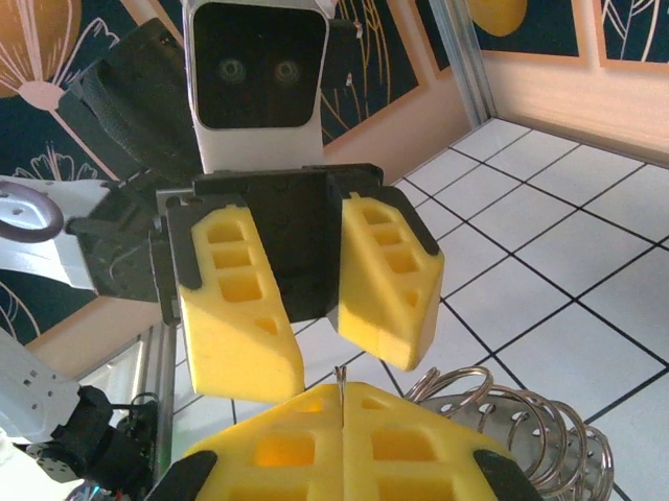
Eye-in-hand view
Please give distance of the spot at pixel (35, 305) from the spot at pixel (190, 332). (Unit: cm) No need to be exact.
In the real scene, the spot at pixel (35, 305) and the spot at pixel (190, 332) are separated by 79 cm, point to point.
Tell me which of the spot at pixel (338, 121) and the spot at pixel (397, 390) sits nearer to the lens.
Of the two, the spot at pixel (338, 121) and the spot at pixel (397, 390), the one nearest the camera is the spot at pixel (397, 390).
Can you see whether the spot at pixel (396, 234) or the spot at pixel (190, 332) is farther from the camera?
Between the spot at pixel (396, 234) and the spot at pixel (190, 332), the more distant from the lens is the spot at pixel (396, 234).
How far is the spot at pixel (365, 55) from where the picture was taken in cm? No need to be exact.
The estimated depth of the spot at pixel (365, 55) from the camera is 70 cm.
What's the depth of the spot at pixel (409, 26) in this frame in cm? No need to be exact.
The depth of the spot at pixel (409, 26) is 69 cm.
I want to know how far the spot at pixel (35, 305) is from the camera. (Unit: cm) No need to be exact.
From the viewpoint of this photo, the spot at pixel (35, 305) is 72 cm away.
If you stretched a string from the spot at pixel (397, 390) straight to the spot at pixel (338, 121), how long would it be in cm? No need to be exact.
The segment joining the spot at pixel (397, 390) and the spot at pixel (338, 121) has a length of 49 cm.
